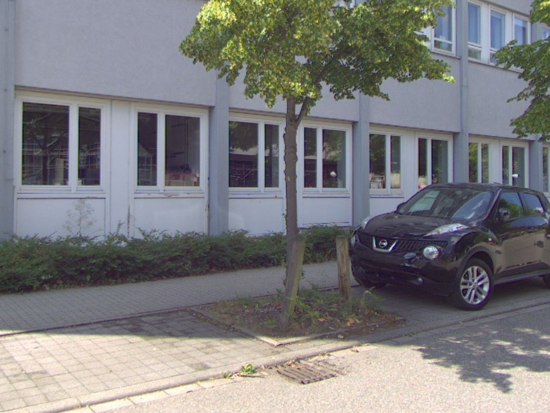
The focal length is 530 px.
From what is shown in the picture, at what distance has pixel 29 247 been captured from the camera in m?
7.94

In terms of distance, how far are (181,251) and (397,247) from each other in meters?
3.63

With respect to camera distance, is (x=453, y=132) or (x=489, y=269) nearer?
(x=489, y=269)

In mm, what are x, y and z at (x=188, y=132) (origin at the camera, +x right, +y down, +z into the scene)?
(-2029, -1662, 12210)

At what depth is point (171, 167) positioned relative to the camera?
12.8 meters

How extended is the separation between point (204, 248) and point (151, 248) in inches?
38.9

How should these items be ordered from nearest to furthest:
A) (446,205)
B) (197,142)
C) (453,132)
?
(446,205), (197,142), (453,132)

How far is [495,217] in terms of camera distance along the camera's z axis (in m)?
7.84

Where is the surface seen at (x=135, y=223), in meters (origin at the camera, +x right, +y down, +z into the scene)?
(-2.84, 0.34, 10.54)

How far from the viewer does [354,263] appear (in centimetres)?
783

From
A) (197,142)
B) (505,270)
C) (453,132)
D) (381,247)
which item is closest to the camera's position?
(381,247)

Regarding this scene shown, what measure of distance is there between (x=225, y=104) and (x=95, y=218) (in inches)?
154

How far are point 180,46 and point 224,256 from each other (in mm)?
4473

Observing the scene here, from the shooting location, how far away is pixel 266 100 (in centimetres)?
533

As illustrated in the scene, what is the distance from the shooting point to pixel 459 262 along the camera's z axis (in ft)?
23.6

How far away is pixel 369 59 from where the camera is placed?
20.8 feet

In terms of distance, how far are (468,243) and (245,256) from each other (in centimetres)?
389

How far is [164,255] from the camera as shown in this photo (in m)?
8.92

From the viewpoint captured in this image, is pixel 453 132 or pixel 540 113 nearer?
pixel 540 113

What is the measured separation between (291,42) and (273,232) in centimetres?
588

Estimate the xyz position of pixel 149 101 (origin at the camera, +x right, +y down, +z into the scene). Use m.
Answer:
(-2.60, -2.08, 10.65)

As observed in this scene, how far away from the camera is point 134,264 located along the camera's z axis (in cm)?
836

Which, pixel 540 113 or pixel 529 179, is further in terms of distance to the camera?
pixel 529 179
